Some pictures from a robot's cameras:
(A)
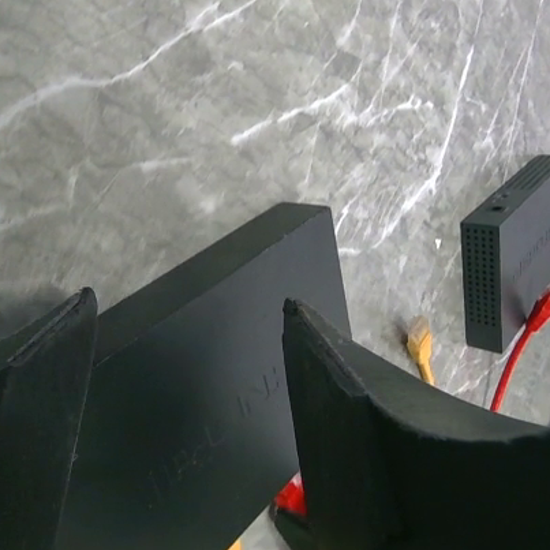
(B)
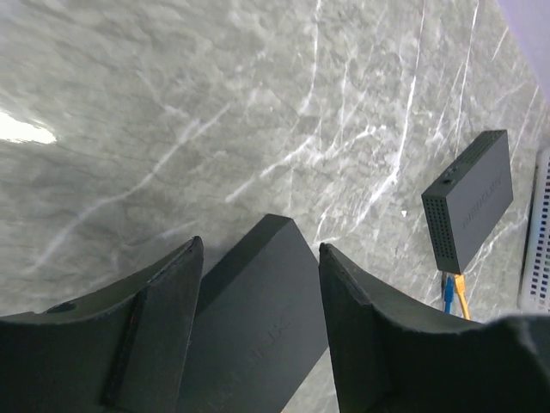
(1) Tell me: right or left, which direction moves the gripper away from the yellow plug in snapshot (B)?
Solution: Left.
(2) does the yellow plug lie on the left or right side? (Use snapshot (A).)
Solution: Right.
